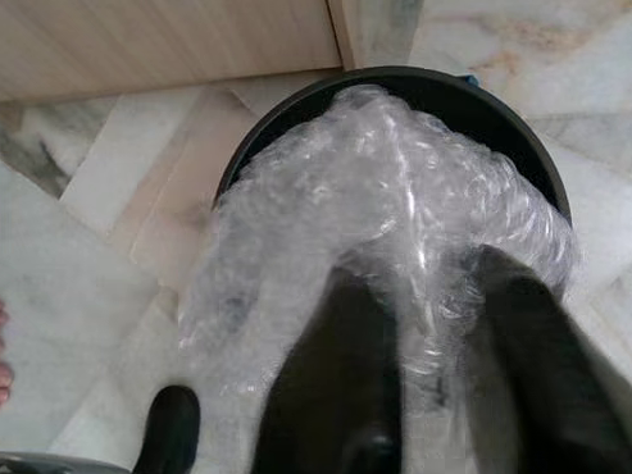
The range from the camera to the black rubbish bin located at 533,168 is 41.8 cm.
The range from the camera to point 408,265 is 9.5 cm.
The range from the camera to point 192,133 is 79.0 cm.
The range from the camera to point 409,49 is 75.6 cm.
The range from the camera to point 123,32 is 60.1 cm.
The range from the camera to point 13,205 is 82.4 cm.
